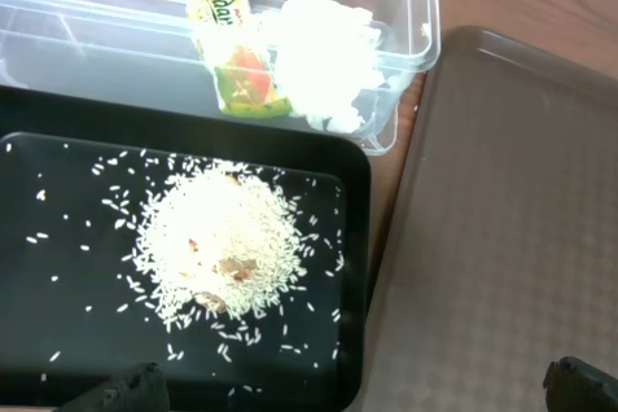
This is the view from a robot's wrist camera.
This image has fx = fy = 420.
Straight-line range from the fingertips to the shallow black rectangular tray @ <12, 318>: 10 in.
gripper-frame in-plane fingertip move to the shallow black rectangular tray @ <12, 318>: 8 in to the left; 3 in down.
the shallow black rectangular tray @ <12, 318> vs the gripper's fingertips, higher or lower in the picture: Higher.
